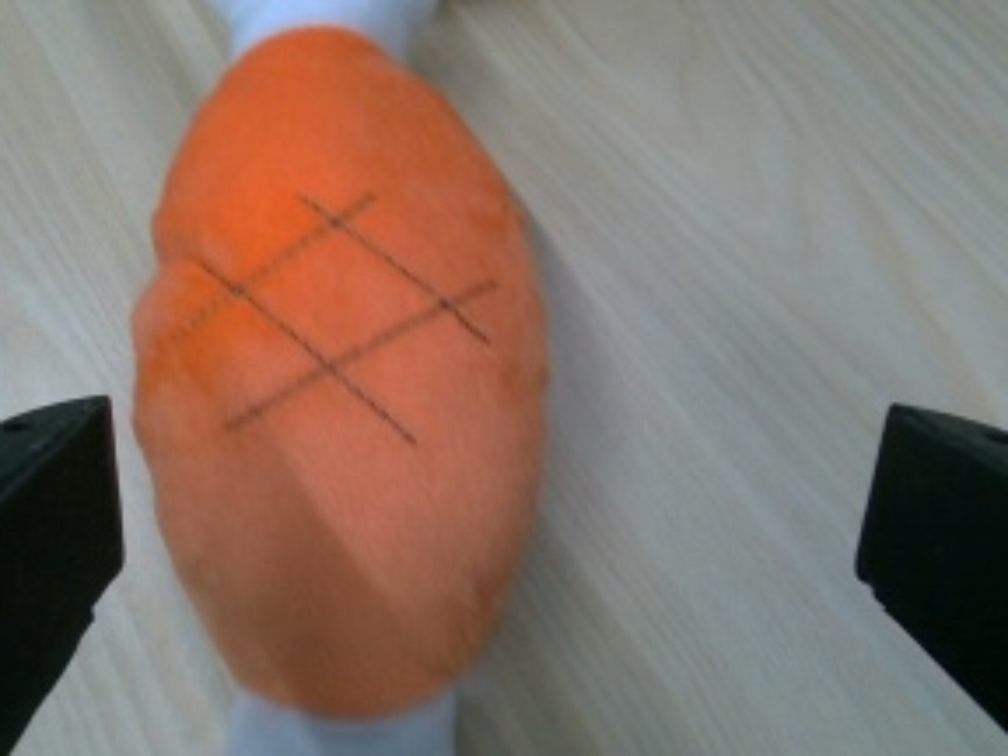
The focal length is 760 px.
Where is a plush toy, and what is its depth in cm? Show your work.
Position in the image: (344, 330)
Edges: (138, 364), (544, 364)
Apparent span = 544 - 138 = 406 px
Physical span: about 6.8 cm
Distance = focal length * physical span / apparent span = 760 * 6.8 / 406 = 12.7 cm
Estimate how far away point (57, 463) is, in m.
0.07
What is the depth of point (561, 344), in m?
0.17
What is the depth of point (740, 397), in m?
0.17
